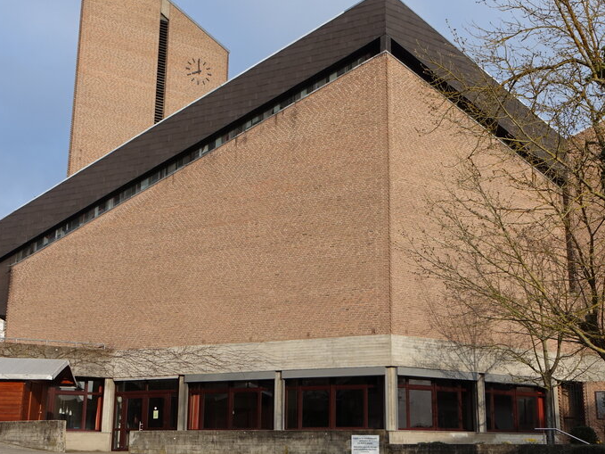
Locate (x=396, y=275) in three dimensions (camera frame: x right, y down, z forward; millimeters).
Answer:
(2853, 1466, 23478)

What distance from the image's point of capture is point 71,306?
3299 cm

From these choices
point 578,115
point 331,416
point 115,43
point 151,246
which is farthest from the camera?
point 115,43

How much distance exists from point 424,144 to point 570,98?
1368cm

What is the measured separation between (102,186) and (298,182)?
10.7 meters

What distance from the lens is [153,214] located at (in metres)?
31.3

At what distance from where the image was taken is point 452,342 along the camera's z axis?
24927 mm

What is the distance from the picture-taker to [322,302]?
24.8m

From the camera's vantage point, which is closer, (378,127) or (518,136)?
(518,136)

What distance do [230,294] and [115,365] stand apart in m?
5.99

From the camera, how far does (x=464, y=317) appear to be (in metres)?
25.3

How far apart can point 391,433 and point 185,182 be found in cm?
1344

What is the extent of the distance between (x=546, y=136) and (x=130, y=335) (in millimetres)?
21445

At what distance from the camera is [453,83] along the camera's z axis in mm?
13363

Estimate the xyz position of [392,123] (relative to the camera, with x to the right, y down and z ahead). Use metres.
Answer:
(2.89, -3.32, 24.82)

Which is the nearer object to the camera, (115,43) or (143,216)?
(143,216)

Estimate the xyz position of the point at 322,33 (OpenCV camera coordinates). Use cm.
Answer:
(71, -698, 2800)

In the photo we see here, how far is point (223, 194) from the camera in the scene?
95.2 feet

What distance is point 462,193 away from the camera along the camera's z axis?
997 inches

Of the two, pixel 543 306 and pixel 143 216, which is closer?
pixel 543 306

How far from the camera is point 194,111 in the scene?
3094 centimetres

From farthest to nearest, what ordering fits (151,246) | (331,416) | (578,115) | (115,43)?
(115,43) → (151,246) → (331,416) → (578,115)

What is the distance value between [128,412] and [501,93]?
2173 centimetres
